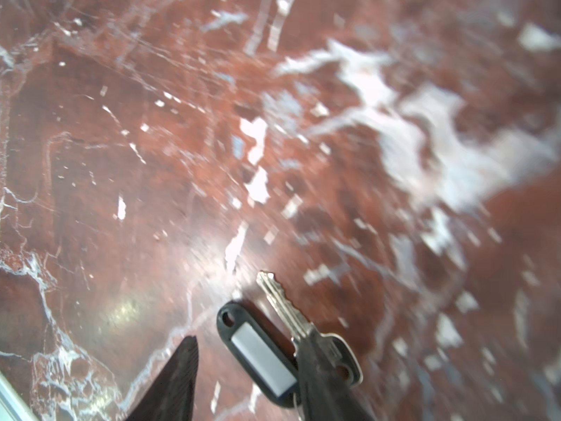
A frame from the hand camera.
Quick one: lateral offset from the jaws to the key located at (334, 345), in mm? 36mm right.
